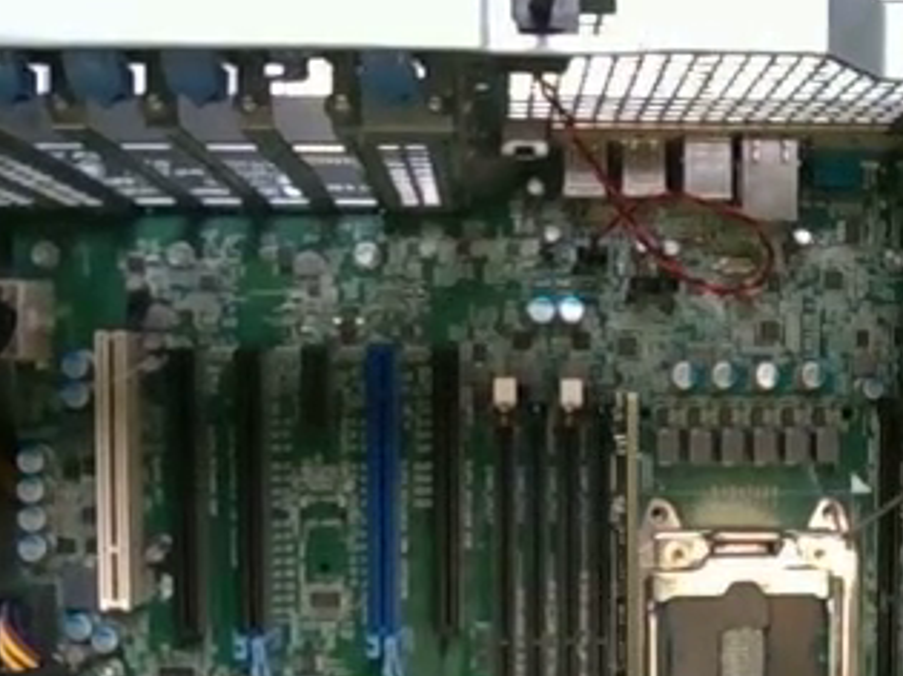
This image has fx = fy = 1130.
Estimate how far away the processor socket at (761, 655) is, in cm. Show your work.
True size ≈ 6.9 cm
Endpoints: (646, 655), (855, 655)
Apparent size = 855 − 646 = 209 px
Distance from the camera = focal length × true size / apparent size = 1130 × 6.9 / 209 = 37.3 cm
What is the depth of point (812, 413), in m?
0.368
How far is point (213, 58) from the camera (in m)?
0.232
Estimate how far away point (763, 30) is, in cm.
21.1
